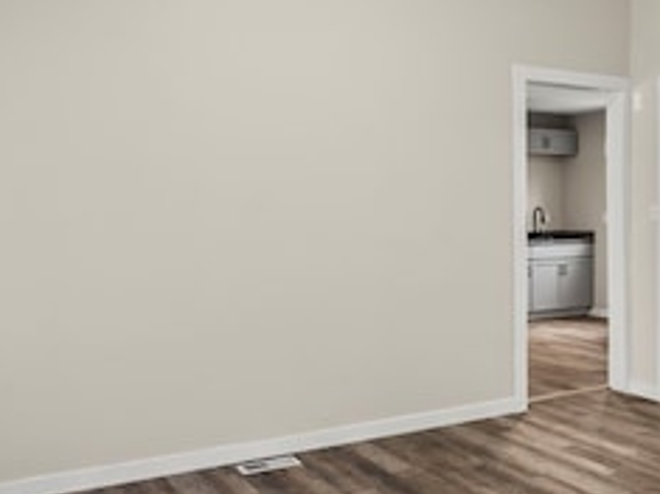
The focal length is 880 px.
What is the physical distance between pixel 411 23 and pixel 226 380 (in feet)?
7.39

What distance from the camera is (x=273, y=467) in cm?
473

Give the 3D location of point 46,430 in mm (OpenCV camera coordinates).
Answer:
(-1268, 855, 4551)

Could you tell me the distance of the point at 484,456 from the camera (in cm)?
464

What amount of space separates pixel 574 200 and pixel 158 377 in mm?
6896

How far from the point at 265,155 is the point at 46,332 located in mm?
1342

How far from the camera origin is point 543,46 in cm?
546

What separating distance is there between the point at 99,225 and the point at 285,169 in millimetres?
955

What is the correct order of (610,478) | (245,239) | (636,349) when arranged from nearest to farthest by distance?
(610,478), (245,239), (636,349)

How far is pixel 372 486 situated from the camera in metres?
4.28

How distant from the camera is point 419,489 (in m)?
4.18

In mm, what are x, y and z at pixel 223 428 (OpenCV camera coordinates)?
(-513, 937, 4847)

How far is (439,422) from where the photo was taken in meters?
5.29

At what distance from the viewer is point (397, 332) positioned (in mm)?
5185

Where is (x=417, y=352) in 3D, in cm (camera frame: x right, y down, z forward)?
(53, 62, 524)

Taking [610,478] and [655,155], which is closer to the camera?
[610,478]

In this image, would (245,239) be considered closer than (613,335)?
Yes

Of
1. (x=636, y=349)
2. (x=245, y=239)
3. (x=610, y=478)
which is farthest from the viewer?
(x=636, y=349)

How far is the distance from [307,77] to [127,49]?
91 cm

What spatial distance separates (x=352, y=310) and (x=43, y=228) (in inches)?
63.1

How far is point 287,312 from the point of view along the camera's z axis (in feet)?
16.2

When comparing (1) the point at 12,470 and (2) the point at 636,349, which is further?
(2) the point at 636,349

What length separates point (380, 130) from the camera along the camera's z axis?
16.7 feet
